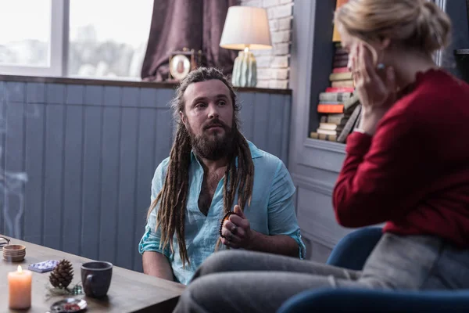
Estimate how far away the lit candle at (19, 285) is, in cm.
234.5
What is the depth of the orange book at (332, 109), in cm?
458.3
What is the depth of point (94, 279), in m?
2.415
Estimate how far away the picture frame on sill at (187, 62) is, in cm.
497.7
